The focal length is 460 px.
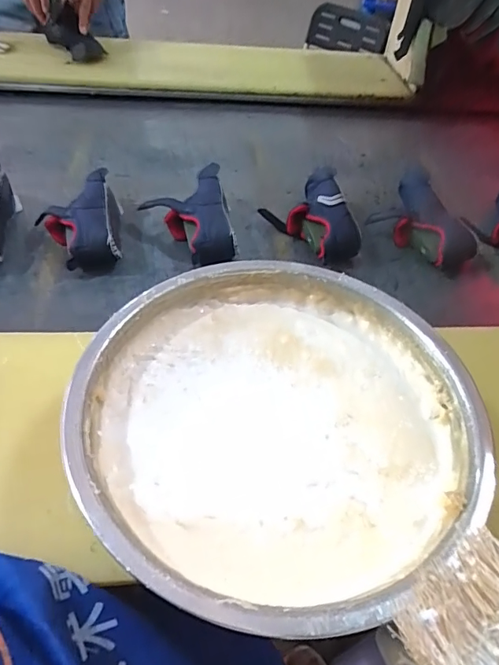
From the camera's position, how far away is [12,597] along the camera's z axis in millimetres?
334

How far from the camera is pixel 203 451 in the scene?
0.390 meters

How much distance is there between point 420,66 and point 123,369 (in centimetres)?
98.5

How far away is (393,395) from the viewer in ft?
1.450

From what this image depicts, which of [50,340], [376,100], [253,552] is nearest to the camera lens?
[253,552]

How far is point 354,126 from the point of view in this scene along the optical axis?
3.304ft

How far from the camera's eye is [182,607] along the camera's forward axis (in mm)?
275

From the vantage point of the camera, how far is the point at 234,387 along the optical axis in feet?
1.426

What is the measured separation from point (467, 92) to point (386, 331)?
0.896 meters

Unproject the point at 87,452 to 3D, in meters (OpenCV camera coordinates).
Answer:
(-0.120, 0.089, 0.345)

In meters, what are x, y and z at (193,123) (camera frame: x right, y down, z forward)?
(-0.119, -0.440, 0.977)

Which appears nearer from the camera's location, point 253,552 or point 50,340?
point 253,552

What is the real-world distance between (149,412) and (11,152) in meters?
0.759

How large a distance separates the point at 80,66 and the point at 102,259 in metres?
0.626

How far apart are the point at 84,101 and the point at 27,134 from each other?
16.9 centimetres

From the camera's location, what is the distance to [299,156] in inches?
34.42

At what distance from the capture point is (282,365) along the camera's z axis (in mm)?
458

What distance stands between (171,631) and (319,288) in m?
0.346

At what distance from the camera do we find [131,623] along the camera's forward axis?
0.365 meters

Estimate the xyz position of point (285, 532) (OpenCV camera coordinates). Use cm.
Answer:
(2.7, 15.0, 34.6)

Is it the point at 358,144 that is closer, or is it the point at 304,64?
the point at 358,144

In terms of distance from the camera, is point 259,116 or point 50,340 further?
point 259,116

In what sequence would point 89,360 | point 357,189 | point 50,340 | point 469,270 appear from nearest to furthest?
point 89,360, point 50,340, point 469,270, point 357,189
